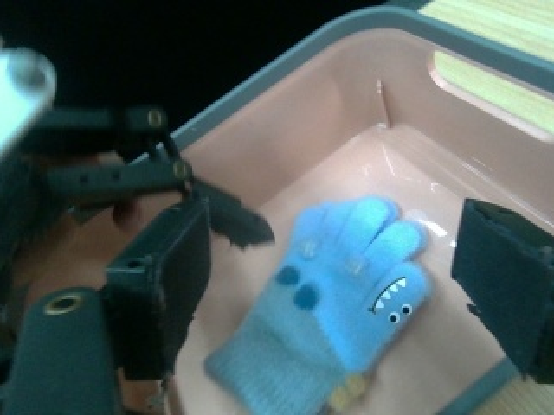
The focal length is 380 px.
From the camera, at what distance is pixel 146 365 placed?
0.07m

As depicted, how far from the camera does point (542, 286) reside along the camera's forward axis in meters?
0.07

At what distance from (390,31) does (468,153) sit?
0.283 ft

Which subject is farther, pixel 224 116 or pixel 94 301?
pixel 224 116

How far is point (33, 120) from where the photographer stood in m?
0.13

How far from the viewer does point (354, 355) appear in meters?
0.18

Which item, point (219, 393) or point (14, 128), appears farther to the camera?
point (219, 393)

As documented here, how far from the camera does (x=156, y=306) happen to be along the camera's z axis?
0.07m

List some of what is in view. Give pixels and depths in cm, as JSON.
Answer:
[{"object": "glove", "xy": [336, 303], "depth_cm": 19.0}]

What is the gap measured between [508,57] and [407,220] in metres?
0.10

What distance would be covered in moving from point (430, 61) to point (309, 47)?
0.237 ft

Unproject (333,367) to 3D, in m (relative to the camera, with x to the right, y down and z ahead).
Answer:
(0.026, 0.075, 0.174)

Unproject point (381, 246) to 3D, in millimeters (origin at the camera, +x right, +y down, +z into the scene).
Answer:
(57, 21, 203)

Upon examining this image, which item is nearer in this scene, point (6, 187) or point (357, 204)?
point (6, 187)

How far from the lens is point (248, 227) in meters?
0.16

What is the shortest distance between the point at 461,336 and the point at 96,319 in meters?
0.17

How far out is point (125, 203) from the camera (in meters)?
0.15

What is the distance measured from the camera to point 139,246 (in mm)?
75
